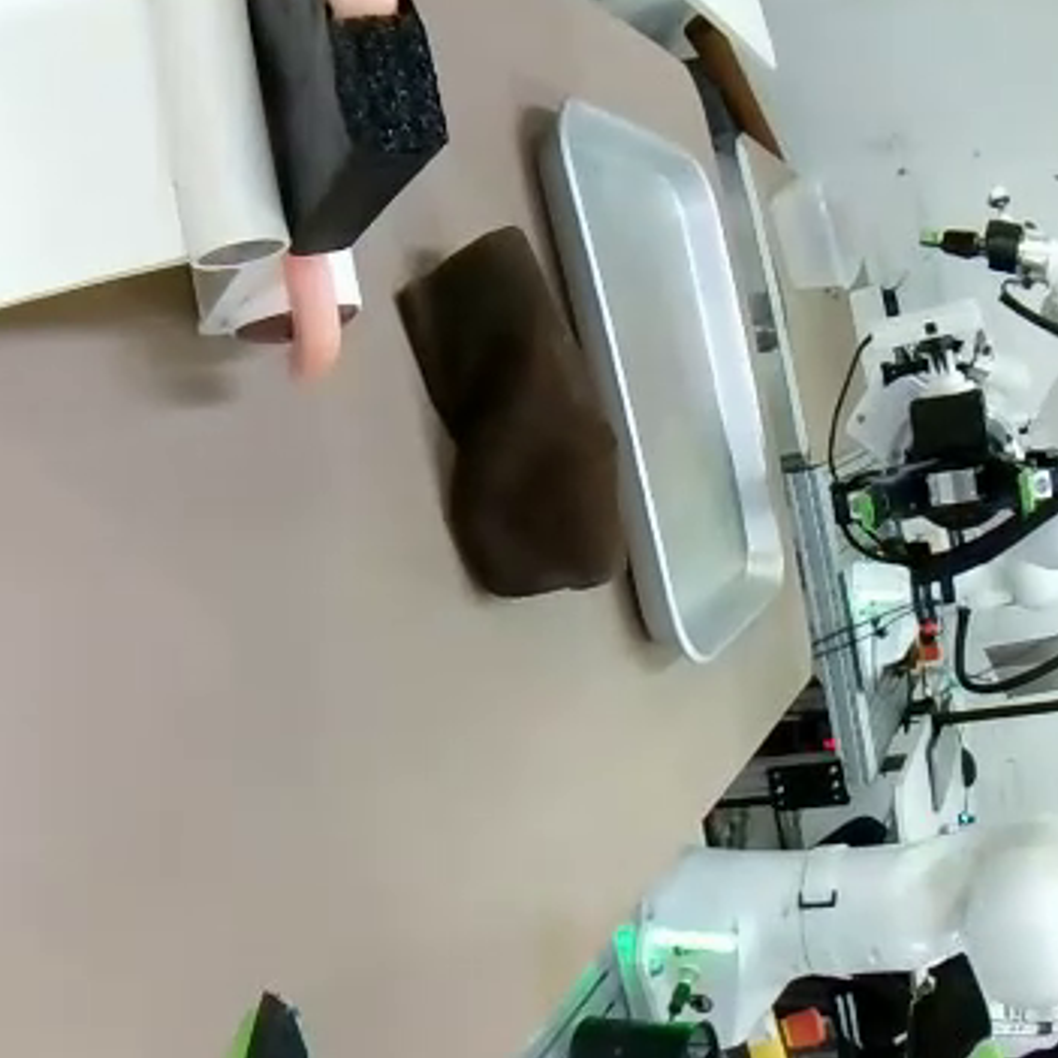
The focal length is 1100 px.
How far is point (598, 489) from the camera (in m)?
0.484
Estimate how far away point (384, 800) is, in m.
0.421
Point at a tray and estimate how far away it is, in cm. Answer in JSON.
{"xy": [658, 372], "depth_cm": 73.6}
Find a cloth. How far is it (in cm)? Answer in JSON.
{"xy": [507, 417], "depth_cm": 46.9}
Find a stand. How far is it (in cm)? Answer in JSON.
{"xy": [13, 131], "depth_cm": 24.3}
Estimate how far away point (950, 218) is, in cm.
318.7
